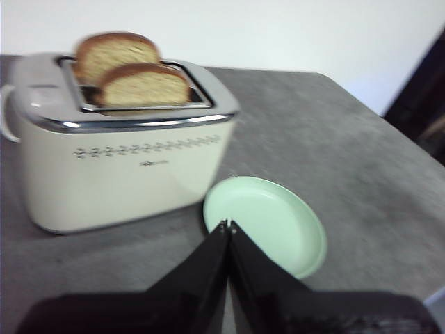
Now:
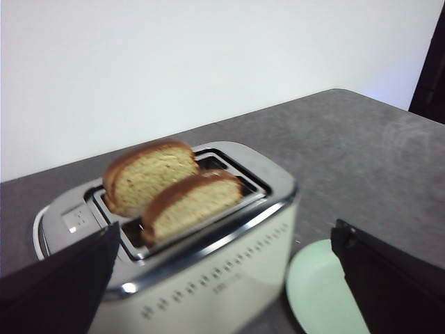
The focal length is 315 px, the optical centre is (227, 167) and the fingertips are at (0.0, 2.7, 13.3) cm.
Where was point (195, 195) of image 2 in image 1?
[146, 78]
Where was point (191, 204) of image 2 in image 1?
[141, 85]
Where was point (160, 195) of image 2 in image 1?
[118, 68]
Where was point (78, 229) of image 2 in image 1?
[44, 78]
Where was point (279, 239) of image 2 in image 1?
[209, 147]
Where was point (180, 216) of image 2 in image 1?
[130, 92]
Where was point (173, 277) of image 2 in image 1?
[109, 134]
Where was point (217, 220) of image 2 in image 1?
[160, 109]
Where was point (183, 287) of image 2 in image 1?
[115, 147]
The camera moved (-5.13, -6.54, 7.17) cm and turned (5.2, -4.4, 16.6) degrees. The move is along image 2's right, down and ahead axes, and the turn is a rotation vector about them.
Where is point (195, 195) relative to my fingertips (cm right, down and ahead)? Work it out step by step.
In image 1: (146, 78)
Lens distortion: small
With the camera's turn undone = (146, 78) rotated by (-5.2, 4.4, -16.6) degrees = (155, 131)
Parallax in y = 131 - 195 = -64 px
Pixels from centre = 131 - 167 = -36 px
Depth = (focal length * move down - pixels from centre * move ahead) / parallax = (315 * (-6.54) - (-36) * 7.17) / (-64) = (-2060.1 - (-258.12)) / (-64) = -1801.98 / (-64) = 28.2 cm
Right of the camera = (x - centre x) * depth / focal length = (195 - 227) * 28.2 / 315 = -2.9 cm
Down from the camera = (y - centre y) * depth / focal length = (195 - 167) * 28.2 / 315 = 2.5 cm
Offset = (right, down, depth) - fingertips = (-2.9, 2.5, 28.2) - (0.0, 2.7, 13.3) = (-2.9, -0.2, 14.9) cm
Would the fingertips close on that exact spot? no
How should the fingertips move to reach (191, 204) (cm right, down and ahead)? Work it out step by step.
In image 1: (141, 85)
Lens distortion: small
With the camera's turn undone = (141, 85) rotated by (-5.2, 4.4, -16.6) degrees = (152, 139)
Parallax in y = 139 - 204 = -65 px
Pixels from centre = 139 - 167 = -28 px
Depth = (focal length * move down - pixels from centre * move ahead) / parallax = (315 * (-6.54) - (-28) * 7.17) / (-65) = (-2060.1 - (-200.76)) / (-65) = -1859.34 / (-65) = 28.6 cm
Right of the camera = (x - centre x) * depth / focal length = (191 - 227) * 28.6 / 315 = -3.3 cm
Down from the camera = (y - centre y) * depth / focal length = (204 - 167) * 28.6 / 315 = 3.4 cm
Offset = (right, down, depth) - fingertips = (-3.3, 3.4, 28.6) - (0.0, 2.7, 13.3) = (-3.3, 0.7, 15.3) cm
Would the fingertips close on that exact spot? no
